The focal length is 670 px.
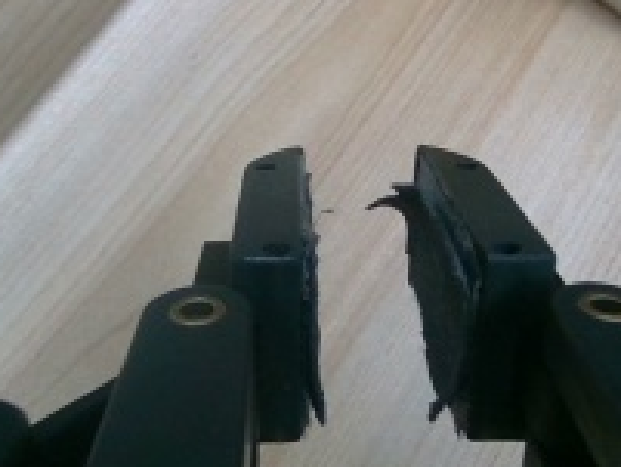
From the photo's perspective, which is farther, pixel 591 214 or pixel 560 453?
pixel 591 214

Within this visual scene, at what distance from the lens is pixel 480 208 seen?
90mm

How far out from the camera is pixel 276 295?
80 mm

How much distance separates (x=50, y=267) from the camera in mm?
149

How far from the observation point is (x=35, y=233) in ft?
0.492

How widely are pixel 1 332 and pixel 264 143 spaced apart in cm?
7.2

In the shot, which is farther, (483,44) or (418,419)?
(483,44)

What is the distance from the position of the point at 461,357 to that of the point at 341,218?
0.260 feet

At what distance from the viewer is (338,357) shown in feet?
0.506

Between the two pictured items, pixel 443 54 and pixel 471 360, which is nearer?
pixel 471 360

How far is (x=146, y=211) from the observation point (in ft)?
0.508

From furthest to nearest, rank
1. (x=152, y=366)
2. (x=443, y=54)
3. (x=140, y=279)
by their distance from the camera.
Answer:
(x=443, y=54)
(x=140, y=279)
(x=152, y=366)

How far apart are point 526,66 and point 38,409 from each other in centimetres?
14.6

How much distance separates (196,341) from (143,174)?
0.309ft

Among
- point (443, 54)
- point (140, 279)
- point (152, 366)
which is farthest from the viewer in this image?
point (443, 54)

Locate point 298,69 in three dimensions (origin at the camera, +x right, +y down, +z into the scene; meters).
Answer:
(-0.003, -0.041, 0.168)

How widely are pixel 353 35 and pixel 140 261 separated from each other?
0.257ft

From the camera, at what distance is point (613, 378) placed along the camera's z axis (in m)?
0.065

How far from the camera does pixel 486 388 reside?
8.5 centimetres

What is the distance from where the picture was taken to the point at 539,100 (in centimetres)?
17.6

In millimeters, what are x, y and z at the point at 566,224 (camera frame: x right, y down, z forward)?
(65, -2, 170)

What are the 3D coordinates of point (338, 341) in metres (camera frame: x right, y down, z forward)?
(0.006, 0.025, 0.155)
